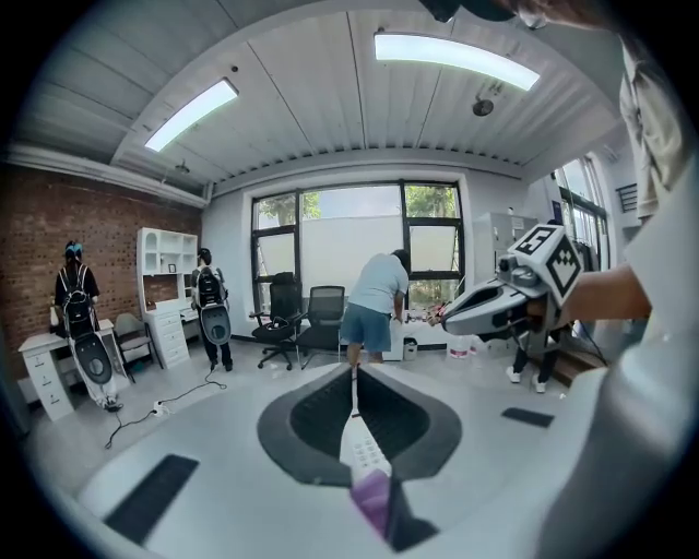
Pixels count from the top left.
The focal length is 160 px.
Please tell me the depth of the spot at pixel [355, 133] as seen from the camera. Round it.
About 1.7 m from the camera.
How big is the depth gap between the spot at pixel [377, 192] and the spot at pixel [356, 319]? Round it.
Approximately 1.0 m.
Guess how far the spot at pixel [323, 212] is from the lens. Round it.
The depth is 2.6 m.
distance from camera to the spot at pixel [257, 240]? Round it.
It's about 2.8 m away.
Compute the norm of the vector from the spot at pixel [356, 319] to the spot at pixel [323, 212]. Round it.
Just about 2.0 m.
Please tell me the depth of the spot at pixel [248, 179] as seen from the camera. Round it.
I'd estimate 2.3 m.
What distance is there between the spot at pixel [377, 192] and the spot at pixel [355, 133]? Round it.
approx 1.0 m
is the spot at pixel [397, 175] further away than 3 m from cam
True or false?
False
